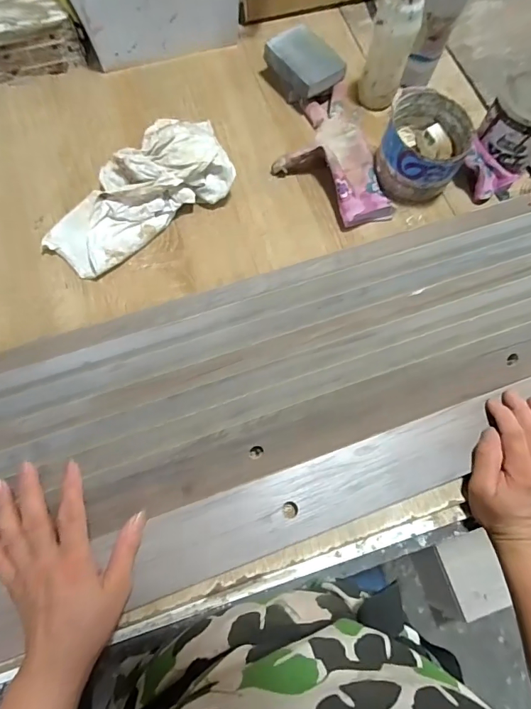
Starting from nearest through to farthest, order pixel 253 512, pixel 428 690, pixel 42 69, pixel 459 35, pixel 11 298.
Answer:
pixel 428 690 → pixel 253 512 → pixel 11 298 → pixel 42 69 → pixel 459 35

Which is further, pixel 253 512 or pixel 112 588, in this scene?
pixel 253 512

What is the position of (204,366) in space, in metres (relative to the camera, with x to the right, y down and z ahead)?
(-0.060, 0.011, 0.415)

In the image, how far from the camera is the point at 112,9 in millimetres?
540

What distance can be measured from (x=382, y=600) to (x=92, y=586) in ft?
0.782

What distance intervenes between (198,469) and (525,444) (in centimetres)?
31.6

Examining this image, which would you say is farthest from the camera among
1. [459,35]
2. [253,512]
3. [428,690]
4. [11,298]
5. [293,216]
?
[459,35]

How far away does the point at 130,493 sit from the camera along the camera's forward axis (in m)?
0.387

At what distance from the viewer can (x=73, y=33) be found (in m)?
0.584

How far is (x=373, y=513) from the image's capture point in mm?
414

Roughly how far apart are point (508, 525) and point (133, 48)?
75.2cm

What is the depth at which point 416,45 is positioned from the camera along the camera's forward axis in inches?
22.40

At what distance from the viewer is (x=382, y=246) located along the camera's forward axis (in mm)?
510

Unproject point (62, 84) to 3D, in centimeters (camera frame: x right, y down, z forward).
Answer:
(-28.6, -38.1, 59.8)

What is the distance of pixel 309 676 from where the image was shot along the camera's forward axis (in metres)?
0.238

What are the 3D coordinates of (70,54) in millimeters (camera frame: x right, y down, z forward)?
(-277, -427, 602)

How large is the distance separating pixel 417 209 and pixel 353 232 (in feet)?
0.322

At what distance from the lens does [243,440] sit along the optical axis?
0.397m

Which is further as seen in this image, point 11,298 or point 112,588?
point 11,298

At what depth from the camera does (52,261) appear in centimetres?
50.9

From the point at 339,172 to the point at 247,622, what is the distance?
19.46 inches

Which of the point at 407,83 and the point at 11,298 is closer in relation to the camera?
the point at 11,298

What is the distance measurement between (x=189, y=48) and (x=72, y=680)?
0.766 m
